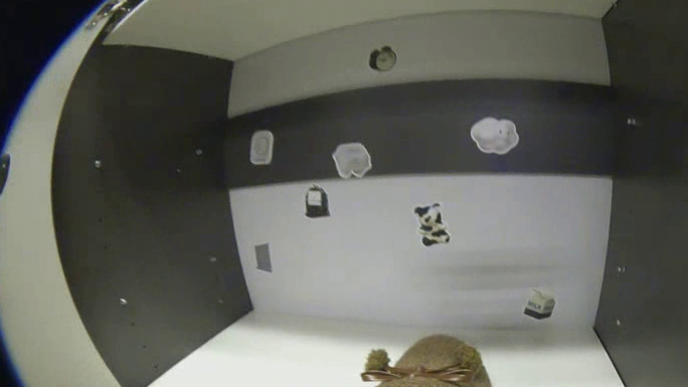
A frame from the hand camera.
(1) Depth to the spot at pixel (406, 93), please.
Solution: 338 millimetres
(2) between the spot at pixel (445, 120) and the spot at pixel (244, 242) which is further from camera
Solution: The spot at pixel (244, 242)
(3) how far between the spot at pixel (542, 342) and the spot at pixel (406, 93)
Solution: 357 millimetres
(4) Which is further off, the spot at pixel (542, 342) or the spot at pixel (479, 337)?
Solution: The spot at pixel (479, 337)
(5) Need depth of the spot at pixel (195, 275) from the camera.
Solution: 378 millimetres
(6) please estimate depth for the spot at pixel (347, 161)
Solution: 373 millimetres
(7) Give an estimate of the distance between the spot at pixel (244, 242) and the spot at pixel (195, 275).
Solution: 99 millimetres
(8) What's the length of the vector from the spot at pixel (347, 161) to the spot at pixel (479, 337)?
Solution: 281 millimetres
